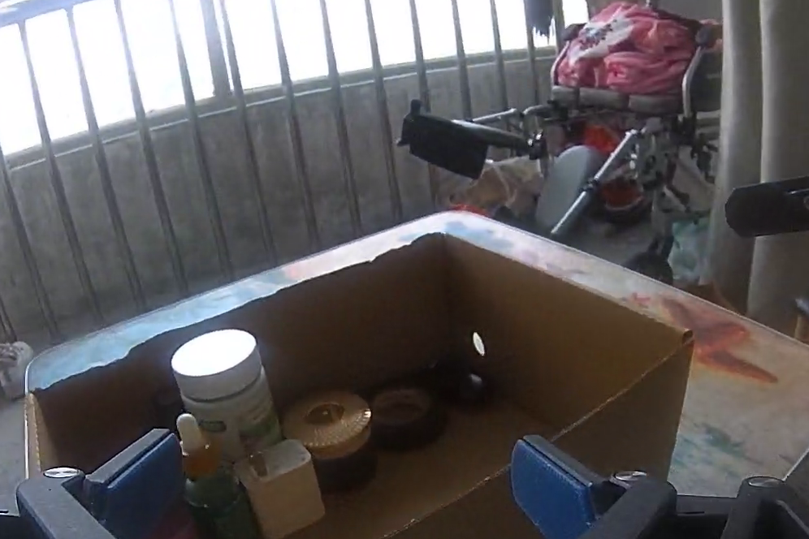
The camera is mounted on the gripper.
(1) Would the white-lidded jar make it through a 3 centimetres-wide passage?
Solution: No.
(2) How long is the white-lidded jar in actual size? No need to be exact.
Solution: 9 centimetres.
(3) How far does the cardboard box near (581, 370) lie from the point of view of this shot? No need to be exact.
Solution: 38 centimetres.
